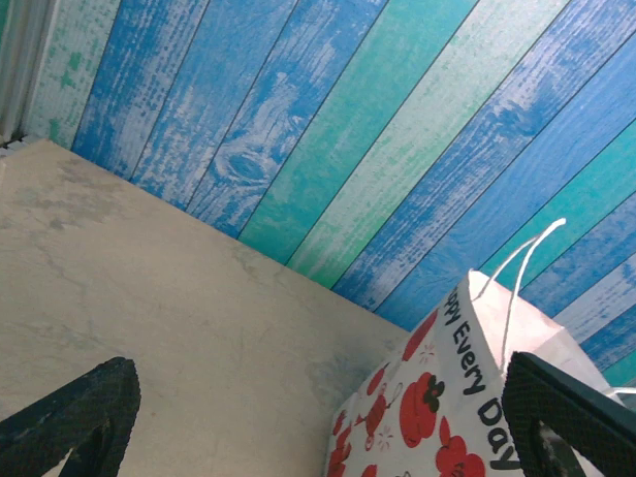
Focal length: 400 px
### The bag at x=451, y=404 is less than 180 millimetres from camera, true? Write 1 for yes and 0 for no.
0

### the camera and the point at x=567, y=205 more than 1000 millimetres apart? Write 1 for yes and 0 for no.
0

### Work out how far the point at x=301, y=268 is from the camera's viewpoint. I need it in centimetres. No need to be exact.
approx. 71 centimetres

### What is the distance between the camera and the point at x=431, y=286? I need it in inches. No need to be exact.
approx. 28 inches

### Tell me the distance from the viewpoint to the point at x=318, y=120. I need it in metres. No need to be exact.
approx. 0.58 metres

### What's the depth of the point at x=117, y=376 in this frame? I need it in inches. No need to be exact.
approx. 3 inches

